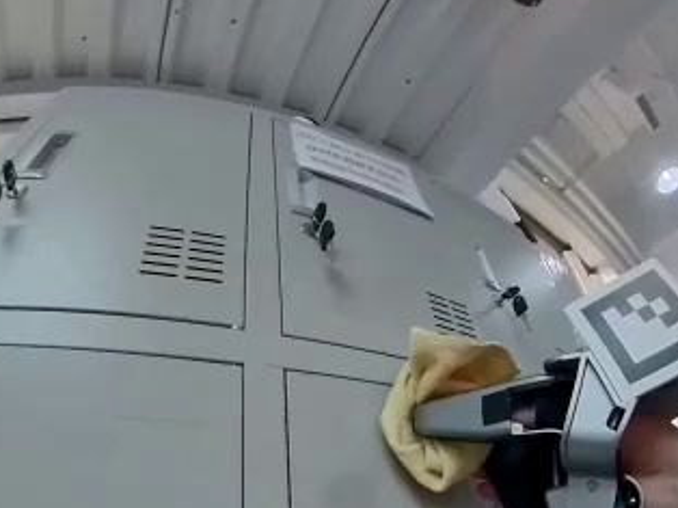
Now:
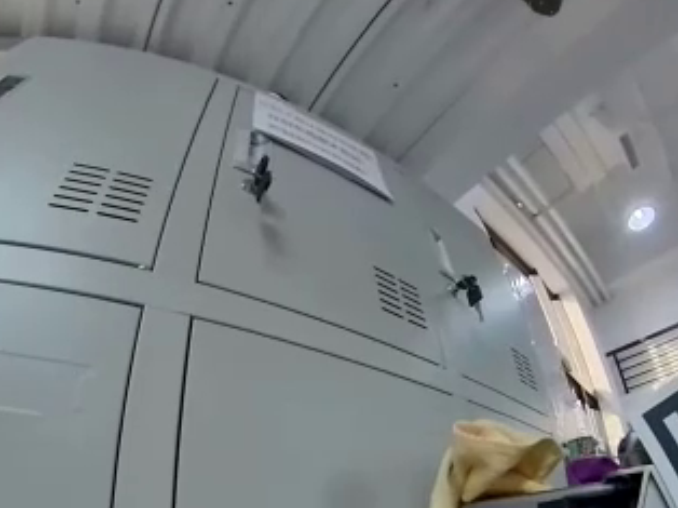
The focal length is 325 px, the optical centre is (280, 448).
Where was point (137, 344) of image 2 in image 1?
[243, 400]
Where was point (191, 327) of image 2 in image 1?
[285, 379]
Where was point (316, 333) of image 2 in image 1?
[387, 369]
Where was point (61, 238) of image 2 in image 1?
[158, 305]
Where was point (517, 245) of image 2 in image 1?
[547, 221]
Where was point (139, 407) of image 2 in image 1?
[255, 455]
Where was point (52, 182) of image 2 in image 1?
[136, 248]
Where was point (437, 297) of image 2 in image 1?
[485, 311]
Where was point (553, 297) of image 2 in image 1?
[590, 271]
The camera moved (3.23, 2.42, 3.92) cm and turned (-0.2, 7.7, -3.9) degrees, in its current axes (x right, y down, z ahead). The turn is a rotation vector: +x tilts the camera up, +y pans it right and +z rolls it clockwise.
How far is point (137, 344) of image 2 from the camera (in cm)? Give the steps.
Match in image 1: (243, 400)
Lens distortion: too large to triangulate
Depth by eye ≈ 17.6 cm
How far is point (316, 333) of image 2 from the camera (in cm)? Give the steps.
Match in image 1: (387, 369)
Lens distortion: small
Without the rotation = (387, 369) rotated by (0.2, -7.7, 3.9) degrees = (345, 376)
Disparity in y = 376 − 333 = 43 px
Pixels from centre = 376 − 448 = -72 px
Depth = (focal length × move down − pixels from centre × move ahead) ÷ disparity = (325 × 2.42 − (-72) × 3.92) ÷ 43 = (786.5 − (-282.24)) ÷ 43 = 1068.74 ÷ 43 = 24.9 cm
